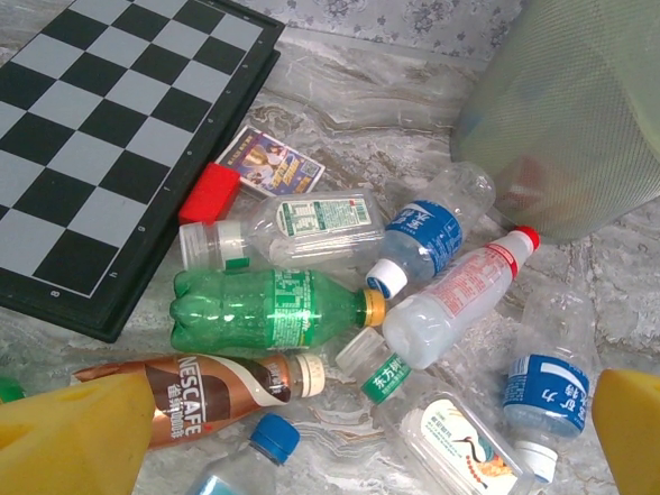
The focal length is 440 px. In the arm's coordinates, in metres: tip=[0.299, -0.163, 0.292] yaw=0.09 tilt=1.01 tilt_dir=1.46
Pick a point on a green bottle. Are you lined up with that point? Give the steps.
Green bottle: at (269, 304)
Going straight down, the gripper lands at: (257, 460)
Offset right in the picture ~ -0.008 m (as if seen from straight overhead; perspective puts the point's pixel right of the landing spot)
Offset up in the picture ~ 0.097 m
Picture right, in the arm's axes = (cos(yaw), sin(yaw)) = (cos(0.09), sin(0.09)) = (0.996, 0.090)
Picture up, in the arm's axes = (-sin(yaw), cos(yaw)) = (-0.090, 0.996)
Move = offset right * picture right + offset up * picture up = -0.008 * (0.996, 0.090) + 0.097 * (-0.090, 0.996) = (-0.017, 0.096) m
Target = tip + move = (0.299, -0.163) + (-0.017, 0.096) = (0.282, -0.067) m
Length of the move = sqrt((-0.017)**2 + 0.096**2) = 0.097 m
Lined up (within 0.02 m)? 0.097 >= 0.02, so no
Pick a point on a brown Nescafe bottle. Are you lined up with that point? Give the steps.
Brown Nescafe bottle: at (208, 383)
Going straight down, the gripper lands at: (257, 460)
Offset right in the picture ~ -0.040 m
Offset up in the picture ~ 0.043 m
Picture right, in the arm's axes = (cos(yaw), sin(yaw)) = (cos(0.09), sin(0.09)) = (0.996, 0.090)
Picture up, in the arm's axes = (-sin(yaw), cos(yaw)) = (-0.090, 0.996)
Move = offset right * picture right + offset up * picture up = -0.040 * (0.996, 0.090) + 0.043 * (-0.090, 0.996) = (-0.044, 0.039) m
Target = tip + move = (0.299, -0.163) + (-0.044, 0.039) = (0.255, -0.124) m
Length of the move = sqrt((-0.044)**2 + 0.039**2) = 0.059 m
Lined up (within 0.02 m)? 0.059 >= 0.02, so no
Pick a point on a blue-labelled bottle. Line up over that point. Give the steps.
Blue-labelled bottle: at (424, 235)
Going straight down, the gripper lands at: (257, 460)
Offset right in the picture ~ 0.113 m
Offset up in the picture ~ 0.172 m
Picture right, in the arm's axes = (cos(yaw), sin(yaw)) = (cos(0.09), sin(0.09)) = (0.996, 0.090)
Picture up, in the arm's axes = (-sin(yaw), cos(yaw)) = (-0.090, 0.996)
Move = offset right * picture right + offset up * picture up = 0.113 * (0.996, 0.090) + 0.172 * (-0.090, 0.996) = (0.097, 0.181) m
Target = tip + move = (0.299, -0.163) + (0.097, 0.181) = (0.396, 0.018) m
Length of the move = sqrt(0.097**2 + 0.181**2) = 0.205 m
Already lined up (within 0.02 m)? 0.205 >= 0.02, so no
